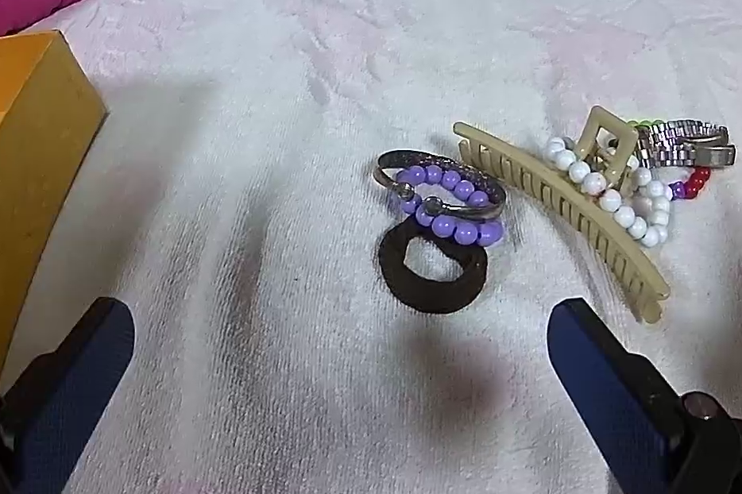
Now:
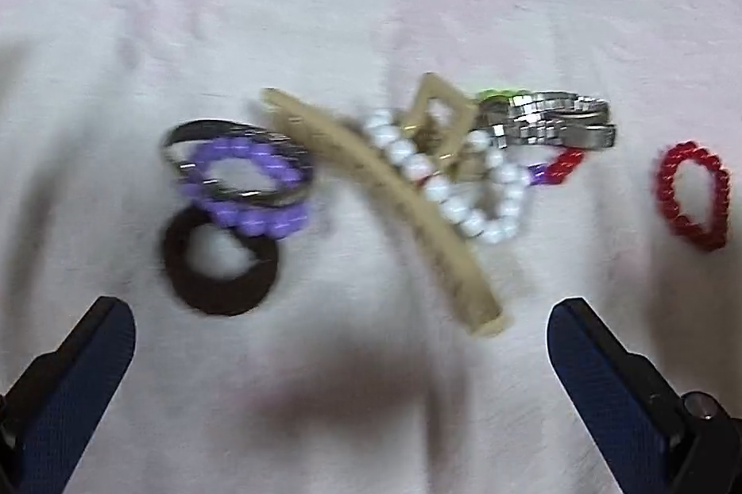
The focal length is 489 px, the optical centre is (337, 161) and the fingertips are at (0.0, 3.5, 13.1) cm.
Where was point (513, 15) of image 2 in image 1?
[641, 53]
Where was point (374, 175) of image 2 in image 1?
[558, 192]
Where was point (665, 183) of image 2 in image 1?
out of view
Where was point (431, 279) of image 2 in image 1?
[607, 277]
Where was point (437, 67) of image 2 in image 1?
[591, 101]
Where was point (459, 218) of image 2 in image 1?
[628, 224]
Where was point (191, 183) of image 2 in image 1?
[410, 200]
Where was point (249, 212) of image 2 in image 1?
[461, 224]
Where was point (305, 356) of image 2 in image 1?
[509, 345]
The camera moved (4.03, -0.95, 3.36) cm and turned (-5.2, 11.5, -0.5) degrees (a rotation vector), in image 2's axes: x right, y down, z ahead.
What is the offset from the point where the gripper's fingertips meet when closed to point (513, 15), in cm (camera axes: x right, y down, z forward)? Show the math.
Same point in image 1: (641, 53)
Lens distortion: too large to triangulate
Estimated depth ≈ 26.6 cm
Right of the camera ≈ 10.4 cm
Down from the camera ≈ -8.6 cm
From the fingertips = (right, down, depth) - fingertips = (10.4, -8.6, 26.6) - (0.0, 3.5, 13.1) = (10.4, -12.1, 13.5) cm
Between the fingers? no
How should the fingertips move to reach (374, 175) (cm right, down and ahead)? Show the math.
Same point in image 1: (558, 192)
Lens distortion: too large to triangulate
Estimated depth ≈ 17.5 cm
Right of the camera = (x - centre x) · depth / focal length = (374 - 337) · 17.5 / 489 = 1.3 cm
Down from the camera = (y - centre y) · depth / focal length = (175 - 161) · 17.5 / 489 = 0.5 cm
From the fingertips = (right, down, depth) - fingertips = (1.3, 0.5, 17.5) - (0.0, 3.5, 13.1) = (1.3, -3.0, 4.4) cm
Between the fingers? no
